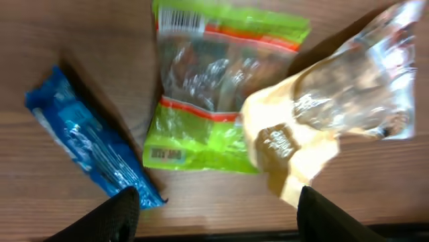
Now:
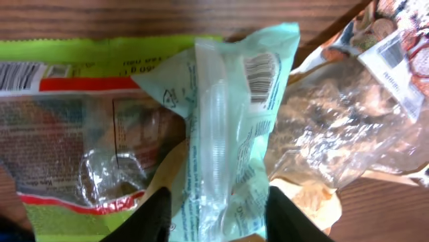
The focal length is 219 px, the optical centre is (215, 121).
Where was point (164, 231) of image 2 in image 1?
on the gripper
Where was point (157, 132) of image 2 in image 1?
[261, 75]
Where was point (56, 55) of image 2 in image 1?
[205, 10]
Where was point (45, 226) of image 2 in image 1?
[161, 129]
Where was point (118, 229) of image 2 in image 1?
on the gripper
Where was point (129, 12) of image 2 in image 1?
out of view
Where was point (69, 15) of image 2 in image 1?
out of view
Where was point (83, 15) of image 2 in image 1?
out of view
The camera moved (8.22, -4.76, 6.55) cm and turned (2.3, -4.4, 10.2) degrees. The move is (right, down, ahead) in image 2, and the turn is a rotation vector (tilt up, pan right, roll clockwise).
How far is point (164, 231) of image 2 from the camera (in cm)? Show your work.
In image 1: it moves with the camera, so can't triangulate
Depth by eye: about 8.4 cm
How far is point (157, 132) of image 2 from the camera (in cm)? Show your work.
In image 1: (261, 75)
Lens distortion: small
Without the rotation = (261, 75) rotated by (-2.3, 4.4, -10.2) degrees = (270, 74)
Shift in x = 270 - 157 = 113 px
Pixels from centre = 270 - 215 = 55 px
Depth = (focal length * move right - pixels from centre * move ahead) / shift = (219 * 8.22 - 55 * 6.55) / 113 = (1800.18 - 360.25) / 113 = 1439.93 / 113 = 12.7 cm
